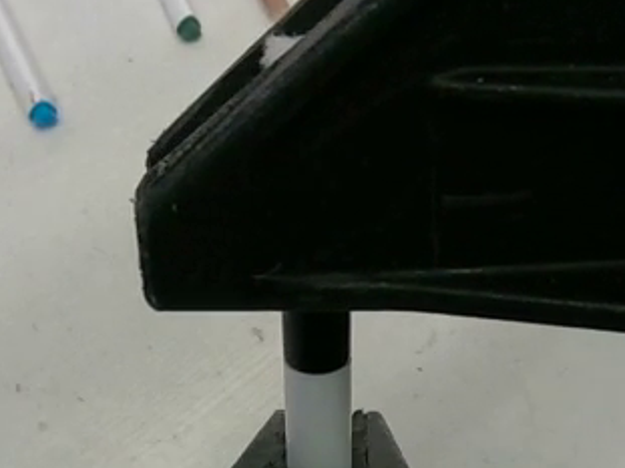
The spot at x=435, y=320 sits 14.9 in from the camera.
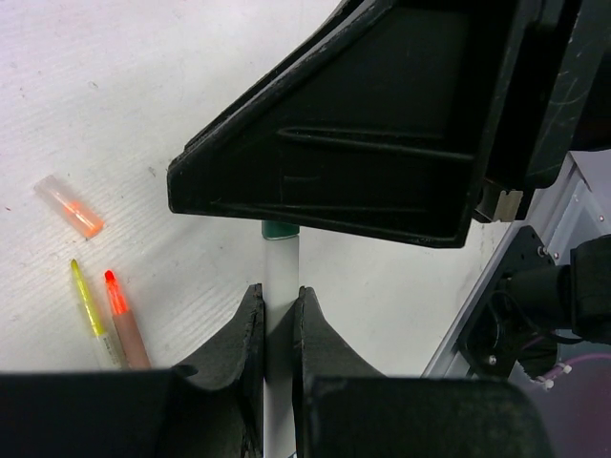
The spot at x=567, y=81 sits 3.4 in from the camera.
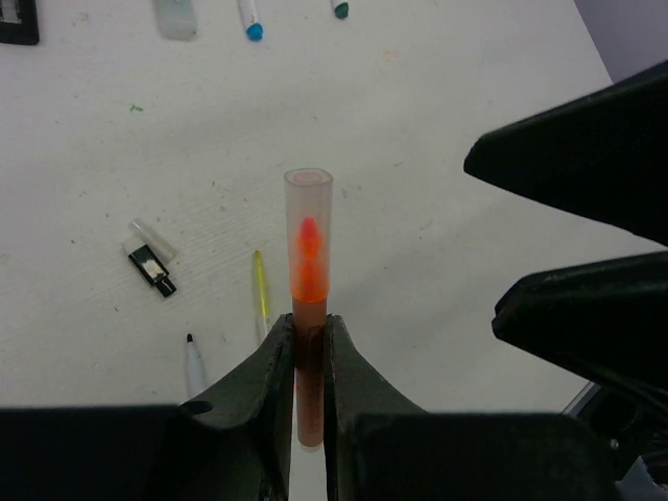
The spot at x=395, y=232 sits 13.3 in from the camera.
